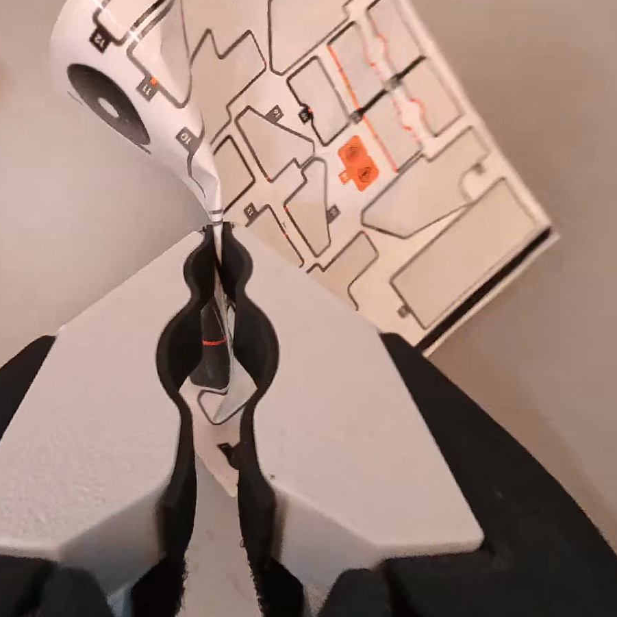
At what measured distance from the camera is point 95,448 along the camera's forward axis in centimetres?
7.1

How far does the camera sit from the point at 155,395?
3.18 inches

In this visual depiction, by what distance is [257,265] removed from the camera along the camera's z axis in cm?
11.4

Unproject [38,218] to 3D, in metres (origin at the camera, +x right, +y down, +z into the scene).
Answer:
(-0.099, -0.032, 0.184)

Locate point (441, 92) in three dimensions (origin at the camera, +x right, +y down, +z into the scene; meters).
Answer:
(0.041, -0.073, 0.193)

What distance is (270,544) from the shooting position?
7.5 cm

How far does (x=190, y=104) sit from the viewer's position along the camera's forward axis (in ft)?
0.385

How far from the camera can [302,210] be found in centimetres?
18.0

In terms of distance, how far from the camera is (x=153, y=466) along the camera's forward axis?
0.071 metres

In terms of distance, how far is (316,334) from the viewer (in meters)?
0.097

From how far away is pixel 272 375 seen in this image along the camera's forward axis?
88 mm
